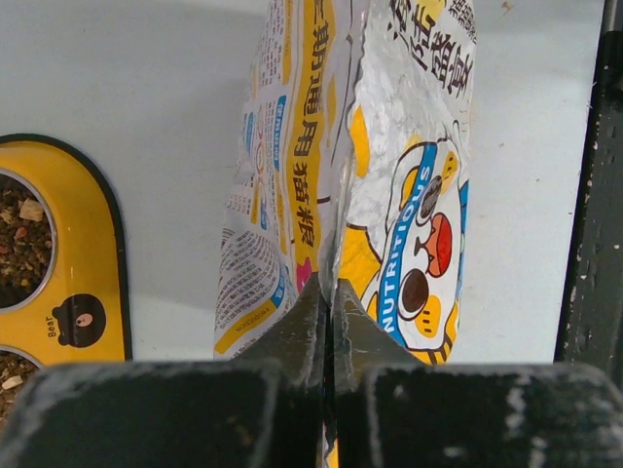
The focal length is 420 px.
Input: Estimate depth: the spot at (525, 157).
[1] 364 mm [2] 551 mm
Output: 1
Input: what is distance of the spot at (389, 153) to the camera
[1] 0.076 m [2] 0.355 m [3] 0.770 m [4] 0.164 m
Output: 4
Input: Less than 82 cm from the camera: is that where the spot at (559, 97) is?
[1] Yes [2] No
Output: 1
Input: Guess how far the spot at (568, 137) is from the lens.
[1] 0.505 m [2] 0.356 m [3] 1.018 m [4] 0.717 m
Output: 2
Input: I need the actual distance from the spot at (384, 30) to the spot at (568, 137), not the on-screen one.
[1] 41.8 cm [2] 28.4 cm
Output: 2
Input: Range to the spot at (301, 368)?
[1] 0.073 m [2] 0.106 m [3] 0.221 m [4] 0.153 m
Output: 1
